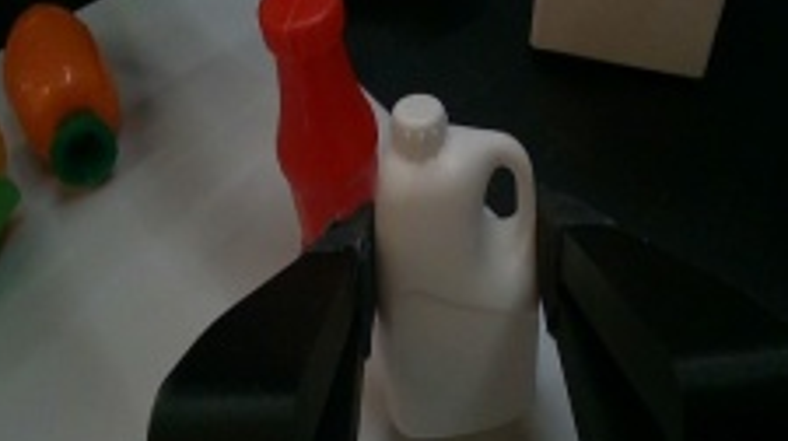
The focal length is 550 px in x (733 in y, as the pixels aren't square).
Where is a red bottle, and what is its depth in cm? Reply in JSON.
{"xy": [316, 120], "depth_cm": 14.2}
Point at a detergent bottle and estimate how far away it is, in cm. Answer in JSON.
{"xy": [467, 285], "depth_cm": 12.4}
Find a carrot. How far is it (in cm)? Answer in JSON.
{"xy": [57, 85], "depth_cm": 19.7}
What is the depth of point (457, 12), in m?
0.271
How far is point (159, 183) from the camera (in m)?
0.209
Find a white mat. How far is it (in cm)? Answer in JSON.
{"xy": [134, 425], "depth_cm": 15.3}
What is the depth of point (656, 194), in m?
0.197
